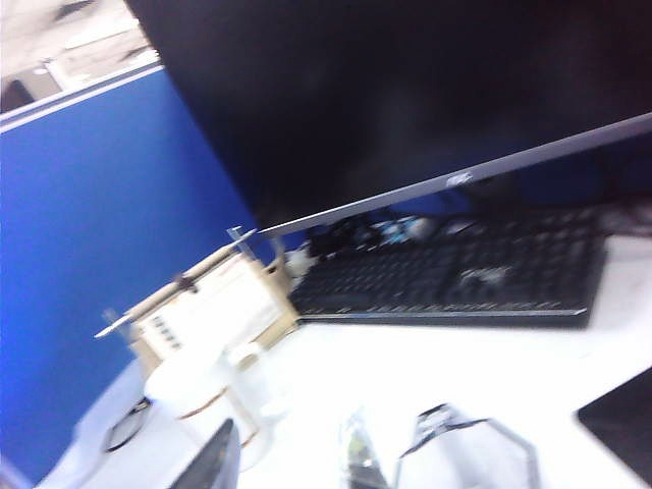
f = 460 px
The distance between the lens and the calendar located at <209, 306> is 64.9 cm.
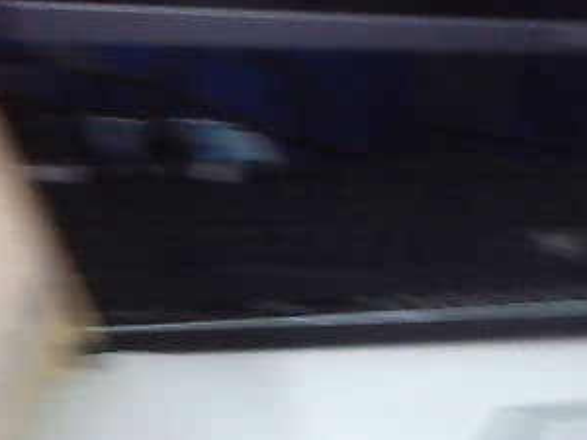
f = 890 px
The distance between the lens and pixel <114, 10> is 39.9 cm.
